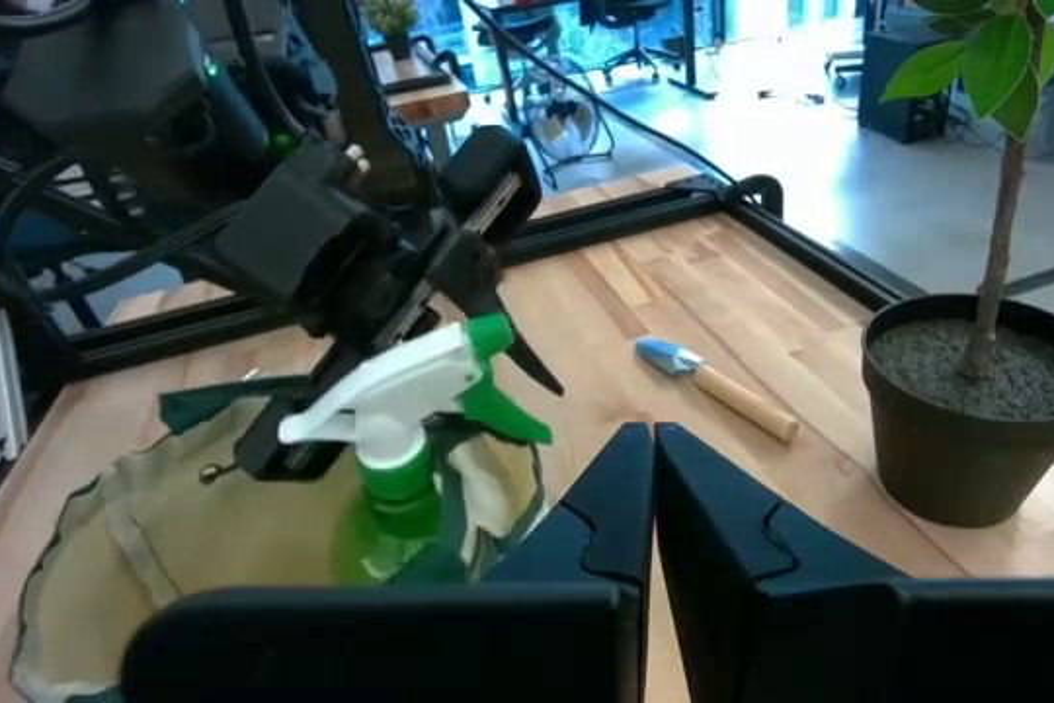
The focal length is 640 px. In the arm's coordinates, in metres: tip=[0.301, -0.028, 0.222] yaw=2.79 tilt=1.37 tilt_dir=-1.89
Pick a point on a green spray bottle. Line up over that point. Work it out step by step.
Green spray bottle: pixel (403, 459)
Spot straight below the gripper: below the picture
Offset right in the picture ≈ -0.111 m
Offset up in the picture ≈ 0.119 m
Picture right, in the arm's axes = (cos(yaw), sin(yaw)) = (cos(2.79), sin(2.79)) = (-0.939, 0.344)
Picture up, in the arm's axes = (-sin(yaw), cos(yaw)) = (-0.344, -0.939)
Move = offset right * picture right + offset up * picture up = -0.111 * (-0.939, 0.344) + 0.119 * (-0.344, -0.939) = (0.063, -0.150) m
Goal = tip + move = (0.301, -0.028) + (0.063, -0.150) = (0.364, -0.178) m
Length of the move = sqrt(0.063^2 + (-0.150)^2) = 0.163 m
Lined up before the move (within 0.02 m)? 0.163 >= 0.02, so no
